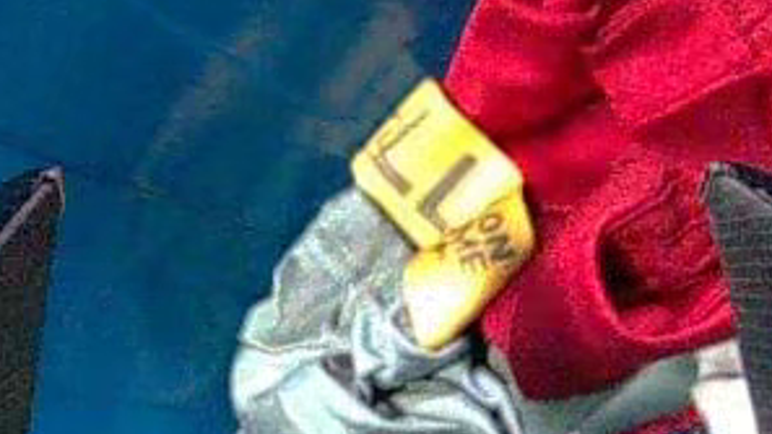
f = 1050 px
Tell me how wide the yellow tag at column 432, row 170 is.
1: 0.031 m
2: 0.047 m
1: 0.031 m
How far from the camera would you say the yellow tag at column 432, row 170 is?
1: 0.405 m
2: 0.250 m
2: 0.250 m
